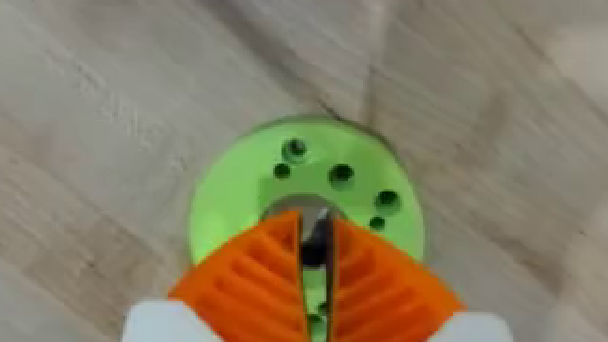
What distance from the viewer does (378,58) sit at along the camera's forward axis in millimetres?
259

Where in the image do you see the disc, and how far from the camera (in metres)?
(304, 195), 0.253 metres

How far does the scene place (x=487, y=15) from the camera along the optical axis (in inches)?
9.97

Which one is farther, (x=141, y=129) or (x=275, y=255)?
(x=141, y=129)

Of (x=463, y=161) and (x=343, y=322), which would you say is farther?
(x=463, y=161)

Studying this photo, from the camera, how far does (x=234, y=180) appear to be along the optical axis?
0.253m

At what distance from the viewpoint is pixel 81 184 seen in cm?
27.8

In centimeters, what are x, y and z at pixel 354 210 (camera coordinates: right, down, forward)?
(1.9, 1.5, 25.1)

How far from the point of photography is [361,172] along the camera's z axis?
24.8 centimetres

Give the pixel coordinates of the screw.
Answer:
(313, 238)

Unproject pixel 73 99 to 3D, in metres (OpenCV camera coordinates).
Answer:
(-0.089, -0.027, 0.270)

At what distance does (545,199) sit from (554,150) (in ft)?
0.064

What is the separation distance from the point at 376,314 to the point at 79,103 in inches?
6.35

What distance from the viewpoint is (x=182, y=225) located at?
0.915 ft

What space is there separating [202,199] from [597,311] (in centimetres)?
16.6

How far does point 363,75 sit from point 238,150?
5.5 cm

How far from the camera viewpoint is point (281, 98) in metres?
0.265

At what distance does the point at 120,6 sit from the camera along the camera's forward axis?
261mm
